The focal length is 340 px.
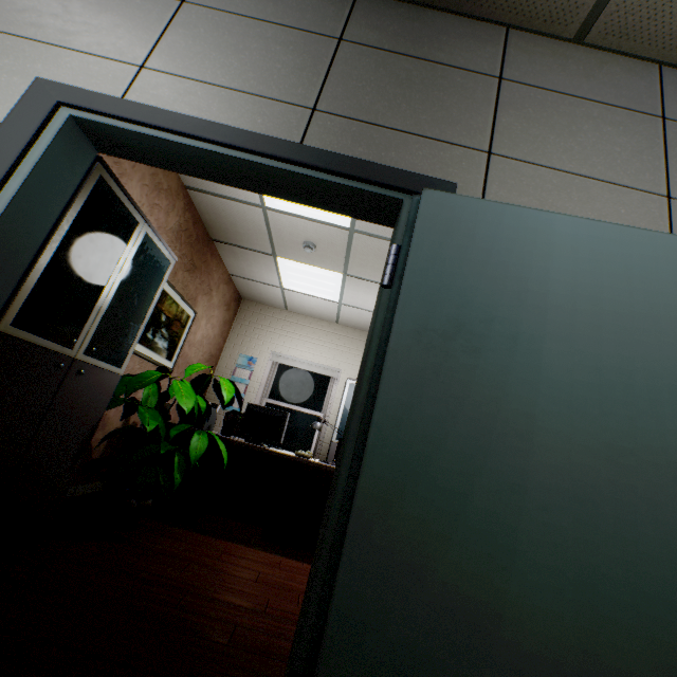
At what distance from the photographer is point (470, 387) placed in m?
1.06

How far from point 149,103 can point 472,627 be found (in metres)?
2.21

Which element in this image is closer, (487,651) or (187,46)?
(487,651)

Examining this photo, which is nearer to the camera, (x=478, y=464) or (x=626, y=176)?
(x=478, y=464)

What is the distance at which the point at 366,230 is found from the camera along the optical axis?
3.64 metres

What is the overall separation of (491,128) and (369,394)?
1.37m

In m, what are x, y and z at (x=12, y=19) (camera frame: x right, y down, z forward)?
(-1.53, -1.50, 1.59)

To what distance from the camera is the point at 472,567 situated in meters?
0.91

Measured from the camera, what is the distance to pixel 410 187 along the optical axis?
1405 mm

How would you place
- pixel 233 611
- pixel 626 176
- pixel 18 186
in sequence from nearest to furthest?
pixel 18 186 → pixel 626 176 → pixel 233 611

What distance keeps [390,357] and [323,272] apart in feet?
12.5

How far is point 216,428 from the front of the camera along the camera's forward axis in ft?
19.2

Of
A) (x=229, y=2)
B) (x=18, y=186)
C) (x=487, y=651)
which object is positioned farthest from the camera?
(x=229, y=2)

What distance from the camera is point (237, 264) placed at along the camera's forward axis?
524cm

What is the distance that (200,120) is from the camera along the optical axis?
4.75 feet

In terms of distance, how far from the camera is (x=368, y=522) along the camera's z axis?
0.95 meters

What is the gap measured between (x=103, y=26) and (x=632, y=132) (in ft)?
8.42

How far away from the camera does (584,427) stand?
101 cm

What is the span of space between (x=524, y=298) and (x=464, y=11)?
1674 millimetres

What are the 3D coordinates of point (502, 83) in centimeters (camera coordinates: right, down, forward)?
(81, -125, 166)

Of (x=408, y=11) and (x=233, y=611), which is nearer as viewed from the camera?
(x=408, y=11)

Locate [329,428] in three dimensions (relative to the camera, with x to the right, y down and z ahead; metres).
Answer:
(-0.16, 1.59, 5.96)

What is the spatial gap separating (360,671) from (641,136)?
2.38 m
